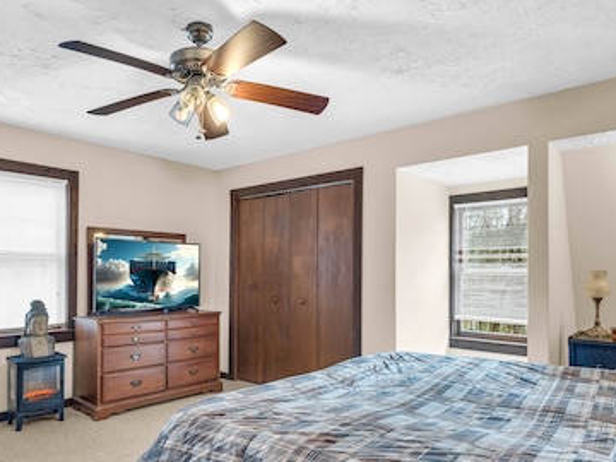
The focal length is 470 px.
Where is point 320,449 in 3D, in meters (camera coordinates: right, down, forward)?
(0.04, 0.66, 1.38)

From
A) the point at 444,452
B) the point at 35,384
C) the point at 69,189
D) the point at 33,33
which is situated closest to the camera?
the point at 444,452

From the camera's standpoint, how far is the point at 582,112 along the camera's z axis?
335 cm

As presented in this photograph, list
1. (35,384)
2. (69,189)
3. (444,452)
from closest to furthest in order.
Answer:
1. (444,452)
2. (35,384)
3. (69,189)

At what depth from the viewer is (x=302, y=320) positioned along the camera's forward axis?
4749 millimetres

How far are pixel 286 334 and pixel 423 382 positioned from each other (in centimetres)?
269

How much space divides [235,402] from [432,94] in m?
2.59

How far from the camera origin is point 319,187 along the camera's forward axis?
477 cm

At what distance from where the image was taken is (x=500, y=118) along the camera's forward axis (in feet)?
12.1

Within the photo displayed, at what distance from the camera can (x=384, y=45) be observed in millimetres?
2713

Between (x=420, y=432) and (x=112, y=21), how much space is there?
2315 millimetres

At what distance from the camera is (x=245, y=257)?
17.4ft

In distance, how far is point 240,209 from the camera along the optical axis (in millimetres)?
5414

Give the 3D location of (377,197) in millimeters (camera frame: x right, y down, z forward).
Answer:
(602, -285, 4333)

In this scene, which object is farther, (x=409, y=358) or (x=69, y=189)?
(x=69, y=189)

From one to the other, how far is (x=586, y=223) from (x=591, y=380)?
1874 mm

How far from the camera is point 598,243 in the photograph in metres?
3.88

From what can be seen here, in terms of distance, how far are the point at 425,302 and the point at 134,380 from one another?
2.83m

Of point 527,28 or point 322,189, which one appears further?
point 322,189

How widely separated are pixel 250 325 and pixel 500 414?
11.9ft

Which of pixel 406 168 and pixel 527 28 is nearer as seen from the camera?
pixel 527 28

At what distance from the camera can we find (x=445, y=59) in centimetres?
291

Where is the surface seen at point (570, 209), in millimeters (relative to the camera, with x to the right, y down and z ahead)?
(2046, -151, 3933)
